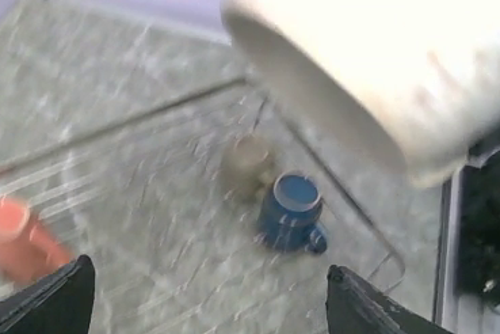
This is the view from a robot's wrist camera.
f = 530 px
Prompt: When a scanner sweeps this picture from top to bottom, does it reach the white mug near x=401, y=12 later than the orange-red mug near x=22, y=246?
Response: No.

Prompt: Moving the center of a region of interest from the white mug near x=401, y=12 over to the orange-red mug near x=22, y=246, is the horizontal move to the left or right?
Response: Left.

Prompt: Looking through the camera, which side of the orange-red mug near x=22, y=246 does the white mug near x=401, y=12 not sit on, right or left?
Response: Left.

